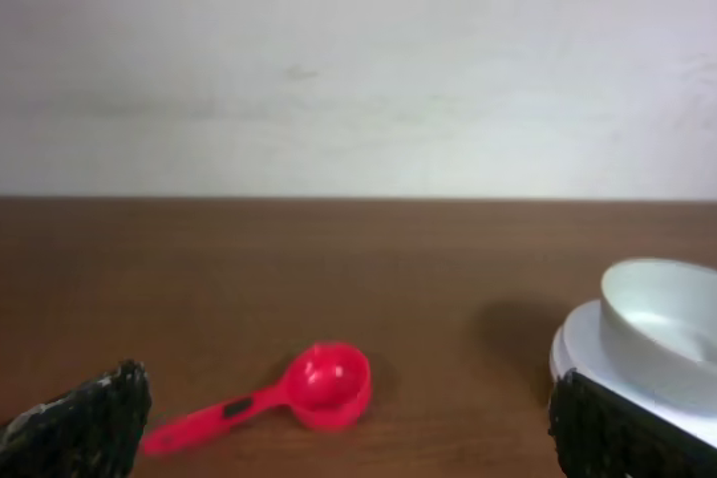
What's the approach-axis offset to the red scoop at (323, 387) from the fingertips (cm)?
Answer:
Moving straight along its axis, the tool tip reaches the level of the red scoop at (323, 387) after 16.7 centimetres.
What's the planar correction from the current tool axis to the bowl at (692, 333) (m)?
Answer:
Aligning the claw with the bowl at (692, 333) in the end effector's frame takes 0.249 metres to the right and 0.130 metres down.
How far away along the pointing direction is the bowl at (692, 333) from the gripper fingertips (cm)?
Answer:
The along-axis distance from the fingertips to the bowl at (692, 333) works out to 18.4 centimetres.
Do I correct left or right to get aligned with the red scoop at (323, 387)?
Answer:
Relative to the end effector, the red scoop at (323, 387) falls on the left.
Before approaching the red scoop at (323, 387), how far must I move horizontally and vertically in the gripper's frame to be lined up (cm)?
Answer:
Aligning the claw with the red scoop at (323, 387) in the gripper's frame takes 2.5 centimetres to the left and 16.5 centimetres down.
